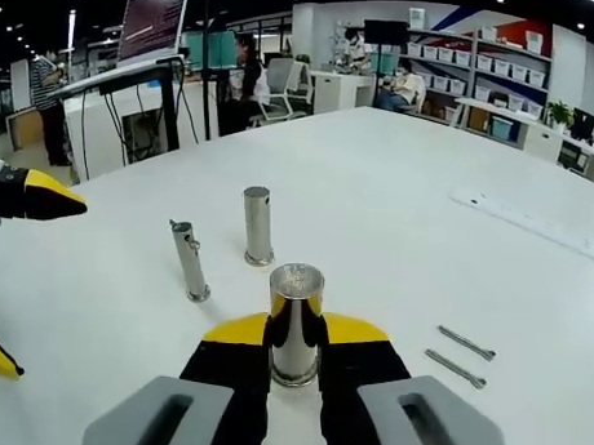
Input: Is the surface at column 471, row 129 more remote from the camera than the surface at column 291, row 70? Format: JSON
Output: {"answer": true}
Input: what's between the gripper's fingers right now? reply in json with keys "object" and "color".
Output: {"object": "metal cylinder", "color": "silver"}
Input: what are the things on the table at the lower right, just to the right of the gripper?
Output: they're two thin metal pieces that look like cotter pins.
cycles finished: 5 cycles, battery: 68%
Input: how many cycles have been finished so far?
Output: 5 cycles have been finished.
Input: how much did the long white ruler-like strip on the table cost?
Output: i can't tell what it cost from a photo.
Input: Does the surface at column 173, row 338 appear closer to the camera than the surface at column 305, row 3 in this picture? Format: JSON
Output: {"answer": true}
Input: Guess how far the metal pin @ column 296, row 306 is from the lens. Give it in metres. Format: JSON
Output: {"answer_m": 0.10}
Input: How far would I have to move to get from the surface at column 248, row 245 to the metal pin @ column 296, row 306 in a straight line? Give it in metres. Format: JSON
Output: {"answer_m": 0.13}
